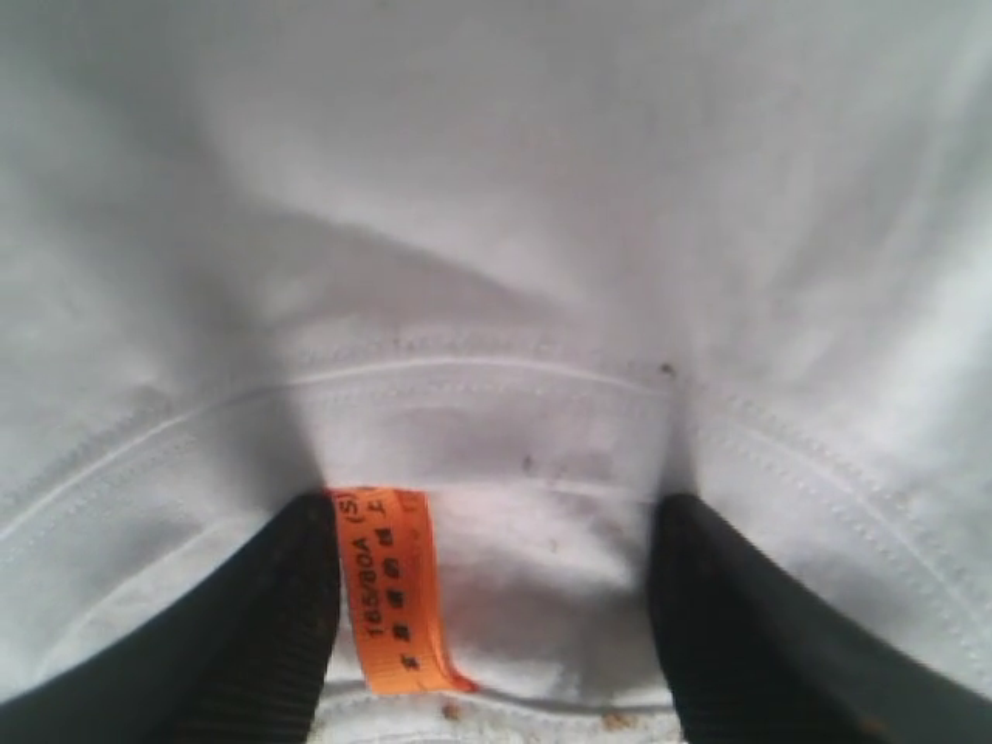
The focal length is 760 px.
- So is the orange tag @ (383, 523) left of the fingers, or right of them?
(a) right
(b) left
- b
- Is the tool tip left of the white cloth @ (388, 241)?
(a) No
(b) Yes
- a
